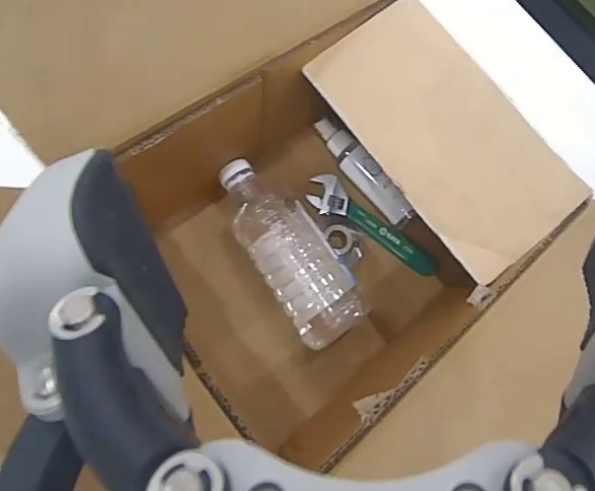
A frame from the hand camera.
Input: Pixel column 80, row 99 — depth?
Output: approximately 31.3 cm
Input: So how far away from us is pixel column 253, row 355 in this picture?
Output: approximately 46.7 cm
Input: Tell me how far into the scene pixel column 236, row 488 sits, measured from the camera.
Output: approximately 6.5 cm
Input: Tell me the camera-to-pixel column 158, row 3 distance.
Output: approximately 31.0 cm
